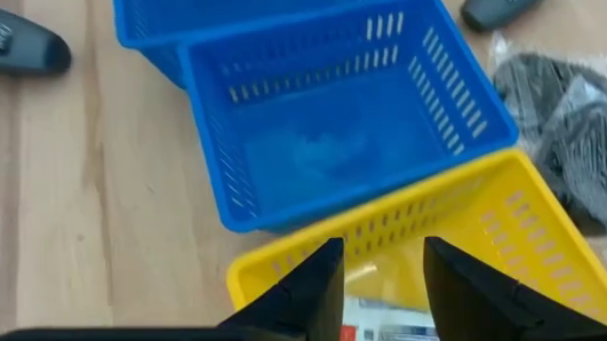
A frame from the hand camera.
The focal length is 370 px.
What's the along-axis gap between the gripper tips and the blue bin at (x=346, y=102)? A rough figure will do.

16 cm

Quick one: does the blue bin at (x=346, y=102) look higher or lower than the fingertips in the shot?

higher

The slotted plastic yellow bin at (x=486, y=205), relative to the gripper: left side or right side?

right

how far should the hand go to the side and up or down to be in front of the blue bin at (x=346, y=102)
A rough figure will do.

left: 1 cm and up: 2 cm

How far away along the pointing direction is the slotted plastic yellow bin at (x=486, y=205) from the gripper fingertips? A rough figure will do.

10 cm

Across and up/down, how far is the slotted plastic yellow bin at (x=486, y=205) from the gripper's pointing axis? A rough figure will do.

right: 7 cm and down: 3 cm

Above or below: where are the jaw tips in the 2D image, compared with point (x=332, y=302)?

above

